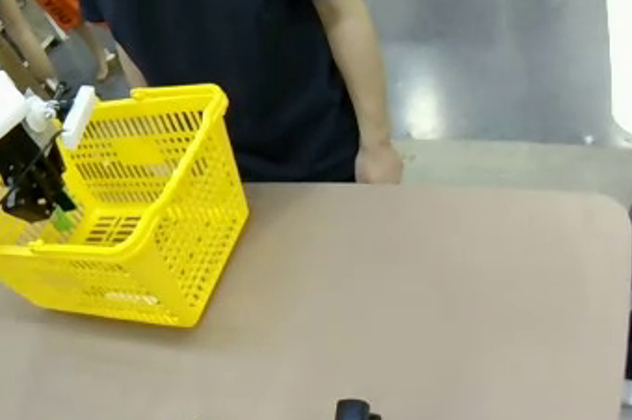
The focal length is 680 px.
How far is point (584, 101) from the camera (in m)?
1.977
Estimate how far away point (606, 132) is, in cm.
186.5
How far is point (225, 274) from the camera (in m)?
0.833
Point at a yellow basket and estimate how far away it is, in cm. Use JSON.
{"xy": [142, 251], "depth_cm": 64.8}
